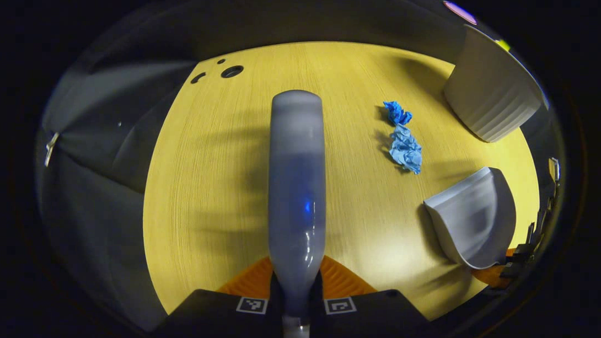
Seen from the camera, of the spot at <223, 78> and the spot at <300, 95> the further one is the spot at <223, 78>.
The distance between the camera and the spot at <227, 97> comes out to 28.1 centimetres.
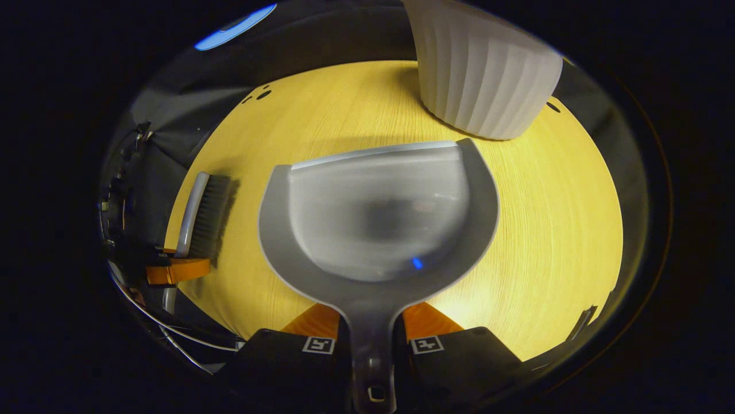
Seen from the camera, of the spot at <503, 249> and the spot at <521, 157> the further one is the spot at <521, 157>.
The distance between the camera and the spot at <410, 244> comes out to 13.8 centimetres.
